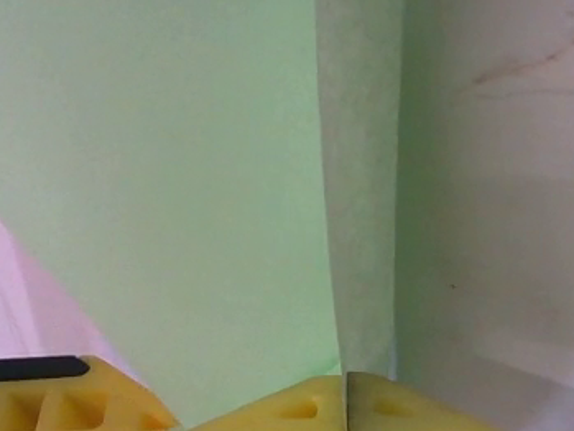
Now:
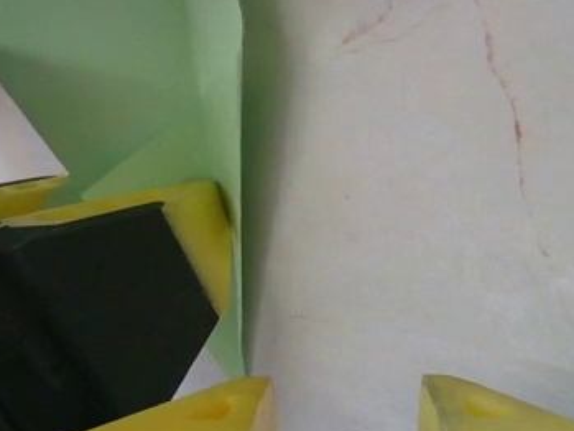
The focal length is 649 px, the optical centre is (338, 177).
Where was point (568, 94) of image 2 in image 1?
out of view
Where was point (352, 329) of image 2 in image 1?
out of view
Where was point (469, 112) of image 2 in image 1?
out of view
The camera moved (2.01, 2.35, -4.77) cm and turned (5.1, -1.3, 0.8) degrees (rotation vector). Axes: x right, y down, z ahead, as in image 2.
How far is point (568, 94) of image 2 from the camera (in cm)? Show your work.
Same point in image 1: out of view, so can't triangulate
Estimated depth ≈ 10.6 cm
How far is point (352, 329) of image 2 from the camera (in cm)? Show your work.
Same point in image 1: out of view, so can't triangulate
Estimated depth ≈ 17.1 cm
